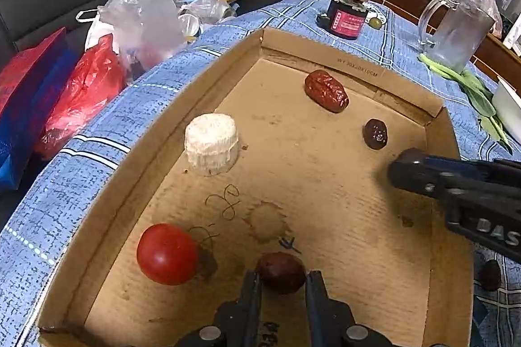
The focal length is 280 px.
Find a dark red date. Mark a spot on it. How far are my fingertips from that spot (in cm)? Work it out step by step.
Where the fingertips would meet: pixel (283, 279), depth: about 13.1 cm
Dark red date: pixel (281, 271), depth: about 12.4 cm
Forward = object depth - fingertip depth = 12.4 - 13.1 = -0.7 cm
Right of the fingertips: about -0.1 cm
Down from the fingertips: about -0.5 cm
Total distance = sqrt(forward^2 + right^2 + down^2) = sqrt((-0.7)^2 + (-0.1)^2 + (-0.5)^2) = 0.9 cm
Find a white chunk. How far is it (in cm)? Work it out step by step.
Pixel: (211, 146)
Edges: (183, 151), (238, 137)
Apparent size = sqrt((238 - 183)^2 + (151 - 137)^2) = 57 px
True size: about 3.3 cm
Depth = focal length * true size / apparent size = 280 * 3.3 / 57 = 16.2 cm
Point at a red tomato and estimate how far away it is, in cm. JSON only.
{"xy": [167, 253], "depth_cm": 11.6}
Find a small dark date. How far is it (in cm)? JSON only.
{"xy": [375, 133], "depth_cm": 20.9}
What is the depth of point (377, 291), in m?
0.157
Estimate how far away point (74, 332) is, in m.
0.100
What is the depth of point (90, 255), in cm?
10.9
